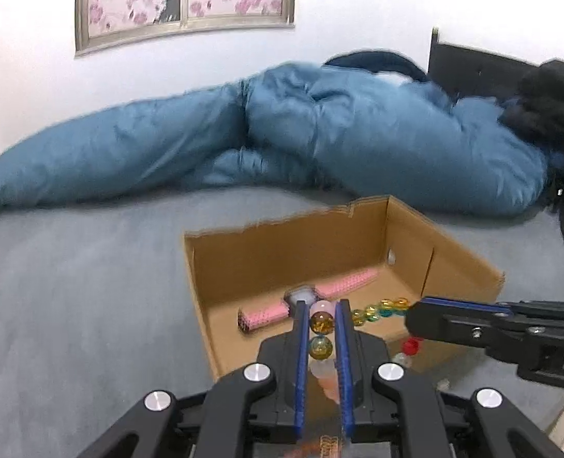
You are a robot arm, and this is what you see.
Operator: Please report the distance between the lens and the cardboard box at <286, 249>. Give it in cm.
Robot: 42.5 cm
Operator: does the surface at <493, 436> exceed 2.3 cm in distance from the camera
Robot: yep
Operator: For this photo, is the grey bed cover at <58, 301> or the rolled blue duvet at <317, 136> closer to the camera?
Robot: the grey bed cover
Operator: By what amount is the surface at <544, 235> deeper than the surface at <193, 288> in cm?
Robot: 25.7 cm
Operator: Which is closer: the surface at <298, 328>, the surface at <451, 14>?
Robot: the surface at <298, 328>
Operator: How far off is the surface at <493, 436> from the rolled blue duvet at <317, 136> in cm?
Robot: 60.7 cm
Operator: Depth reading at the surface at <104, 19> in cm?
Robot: 144.4 cm
